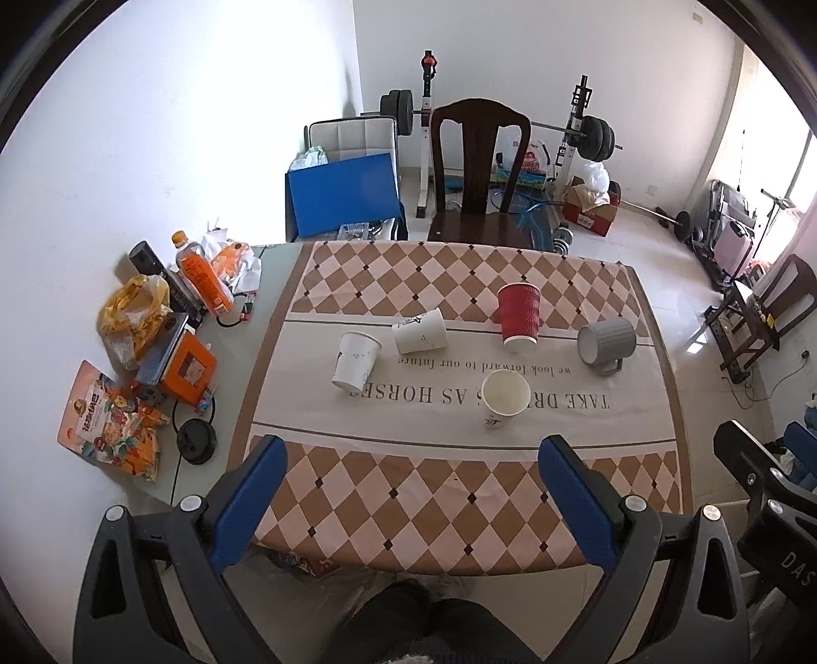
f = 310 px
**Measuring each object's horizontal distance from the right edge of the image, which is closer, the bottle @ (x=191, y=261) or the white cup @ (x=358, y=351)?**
the white cup

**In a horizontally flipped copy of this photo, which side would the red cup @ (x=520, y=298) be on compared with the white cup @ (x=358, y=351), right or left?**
left

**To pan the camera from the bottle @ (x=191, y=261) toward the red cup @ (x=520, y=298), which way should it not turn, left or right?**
left

